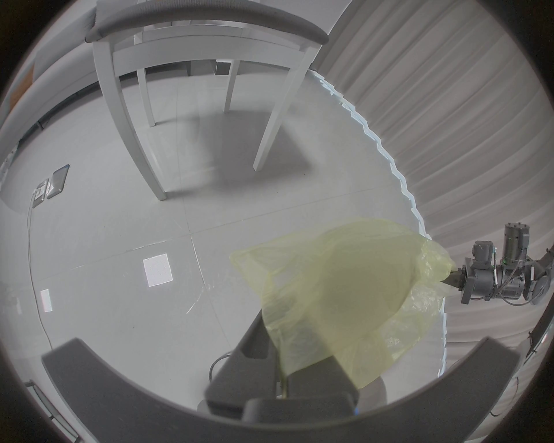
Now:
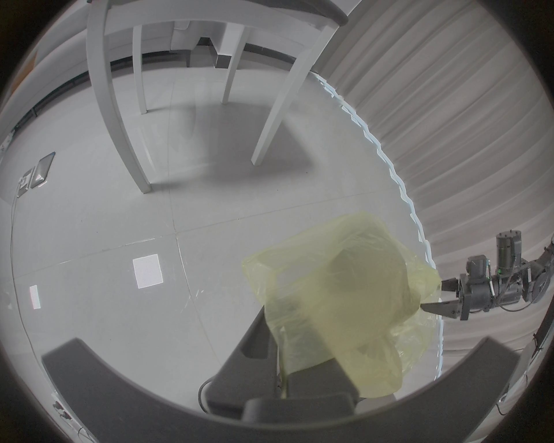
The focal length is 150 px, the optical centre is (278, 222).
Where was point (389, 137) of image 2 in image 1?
[389, 133]
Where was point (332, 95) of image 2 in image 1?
[331, 92]
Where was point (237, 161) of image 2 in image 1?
[240, 168]
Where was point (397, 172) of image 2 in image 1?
[397, 167]
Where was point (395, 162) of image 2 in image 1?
[396, 158]
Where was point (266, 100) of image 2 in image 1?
[265, 105]
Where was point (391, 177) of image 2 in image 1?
[392, 172]
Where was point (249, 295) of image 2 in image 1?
[255, 285]
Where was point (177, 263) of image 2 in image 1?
[192, 259]
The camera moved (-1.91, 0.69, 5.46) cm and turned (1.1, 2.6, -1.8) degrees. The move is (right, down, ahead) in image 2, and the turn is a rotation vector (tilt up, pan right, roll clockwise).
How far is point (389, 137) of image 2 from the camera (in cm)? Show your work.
Same point in image 1: (389, 133)
Lens distortion: too large to triangulate
Estimated depth ~ 100.9 cm
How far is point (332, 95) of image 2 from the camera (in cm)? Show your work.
Same point in image 1: (331, 92)
Lens distortion: too large to triangulate
Estimated depth ~ 126.5 cm
